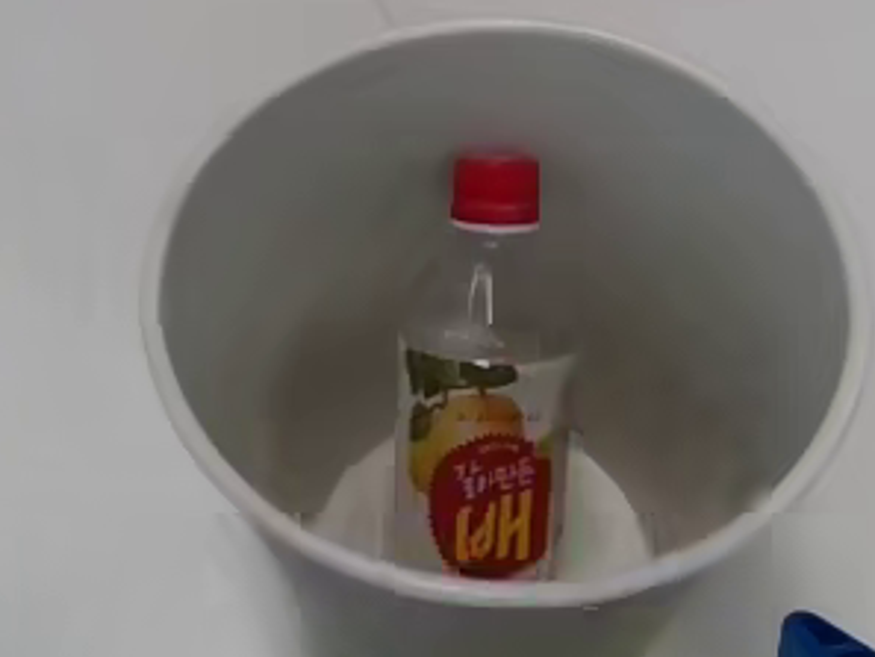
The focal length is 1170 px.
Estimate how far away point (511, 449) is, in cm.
41.8
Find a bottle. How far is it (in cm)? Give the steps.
Pixel: (481, 437)
Edges: (398, 363), (569, 369)
Size in the image = √((569 − 398)² + (369 − 363)²) = 171 px
True size ≈ 6.3 cm
Distance from the camera = focal length × true size / size in the image = 1170 × 6.3 / 171 = 43.1 cm
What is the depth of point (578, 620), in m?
0.29
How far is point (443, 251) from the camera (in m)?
0.46
